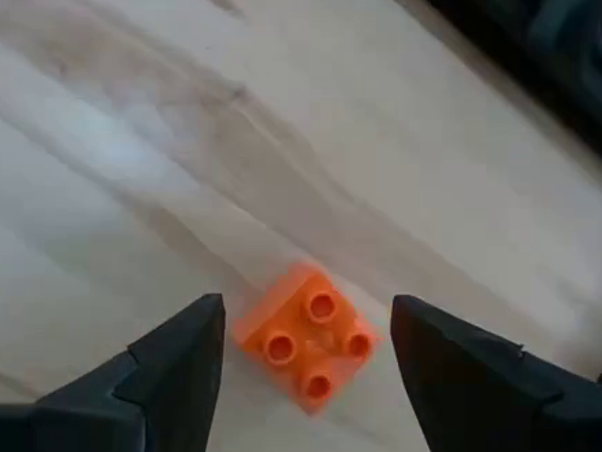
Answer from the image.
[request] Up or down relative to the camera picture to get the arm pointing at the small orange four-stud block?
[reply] Down.
